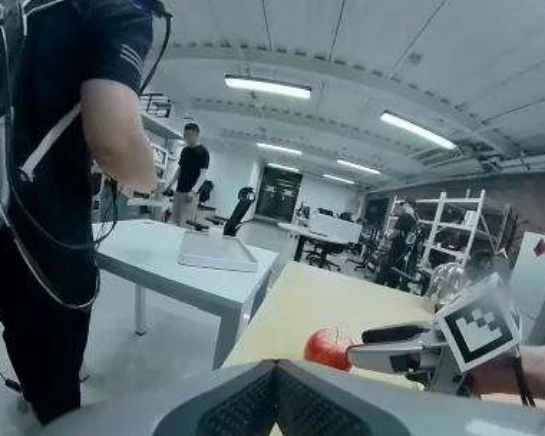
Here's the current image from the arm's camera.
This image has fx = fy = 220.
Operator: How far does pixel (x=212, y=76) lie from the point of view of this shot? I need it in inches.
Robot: Approximately 133.2 in.
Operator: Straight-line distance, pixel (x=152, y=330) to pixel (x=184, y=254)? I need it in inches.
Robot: About 42.1 in, straight-line.
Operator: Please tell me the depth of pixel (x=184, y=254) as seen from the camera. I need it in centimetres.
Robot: That's 62.5 cm.
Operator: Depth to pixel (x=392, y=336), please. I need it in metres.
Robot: Around 0.264 m.
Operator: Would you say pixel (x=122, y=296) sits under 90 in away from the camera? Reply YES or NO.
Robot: YES.
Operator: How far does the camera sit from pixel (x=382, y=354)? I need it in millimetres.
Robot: It's about 189 mm away.
